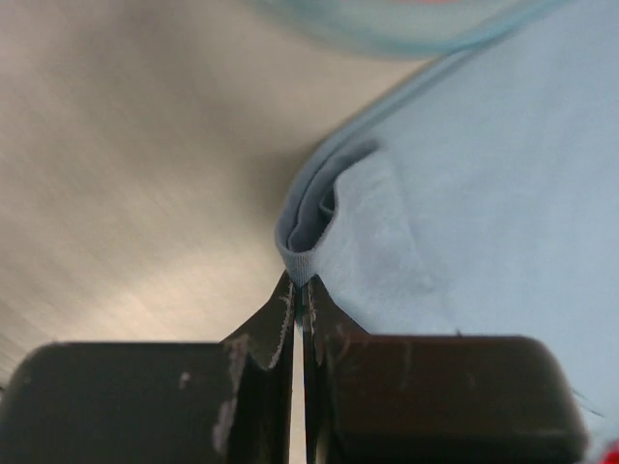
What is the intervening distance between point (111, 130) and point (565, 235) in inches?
12.57

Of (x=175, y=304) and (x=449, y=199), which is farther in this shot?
(x=449, y=199)

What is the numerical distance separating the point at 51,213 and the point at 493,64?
24.1 centimetres

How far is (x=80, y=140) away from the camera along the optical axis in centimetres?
15.8

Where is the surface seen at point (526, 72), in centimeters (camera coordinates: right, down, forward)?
(12.8, -9.6, 22.3)

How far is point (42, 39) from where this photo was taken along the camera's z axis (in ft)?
0.46

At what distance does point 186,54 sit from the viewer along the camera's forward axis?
16.0 centimetres

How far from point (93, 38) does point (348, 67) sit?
0.11m

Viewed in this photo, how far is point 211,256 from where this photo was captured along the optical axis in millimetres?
202

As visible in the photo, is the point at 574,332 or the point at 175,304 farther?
the point at 574,332

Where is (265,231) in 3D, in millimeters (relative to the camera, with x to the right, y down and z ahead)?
(-25, -1, 208)

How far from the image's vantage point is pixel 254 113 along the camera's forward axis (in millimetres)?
181

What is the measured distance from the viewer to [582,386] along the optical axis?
0.44m

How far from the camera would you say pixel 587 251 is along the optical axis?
0.31 metres

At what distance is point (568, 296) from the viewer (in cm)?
33.6

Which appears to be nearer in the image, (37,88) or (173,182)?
(37,88)

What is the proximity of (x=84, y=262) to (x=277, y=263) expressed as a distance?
0.10 metres

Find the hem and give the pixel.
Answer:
[302, 261]
